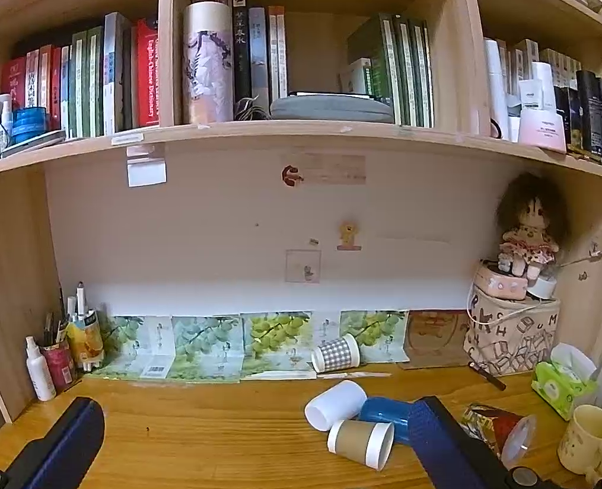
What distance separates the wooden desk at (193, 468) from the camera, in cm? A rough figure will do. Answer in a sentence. In this image, the depth of the wooden desk at (193, 468) is roughly 43 centimetres.
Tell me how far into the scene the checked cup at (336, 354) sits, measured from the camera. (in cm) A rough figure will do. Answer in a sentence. In this image, the depth of the checked cup at (336, 354) is roughly 69 centimetres.
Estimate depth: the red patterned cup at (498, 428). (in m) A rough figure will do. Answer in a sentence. The red patterned cup at (498, 428) has a depth from the camera of 0.43 metres.
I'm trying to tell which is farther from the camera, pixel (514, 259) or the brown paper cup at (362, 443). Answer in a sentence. Given pixel (514, 259) and the brown paper cup at (362, 443), the farther one from the lens is pixel (514, 259).
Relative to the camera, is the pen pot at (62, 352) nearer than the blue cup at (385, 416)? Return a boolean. false
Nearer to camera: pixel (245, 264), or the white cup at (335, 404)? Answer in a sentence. Weighing pixel (245, 264) against the white cup at (335, 404) for camera distance, the nearer is the white cup at (335, 404).
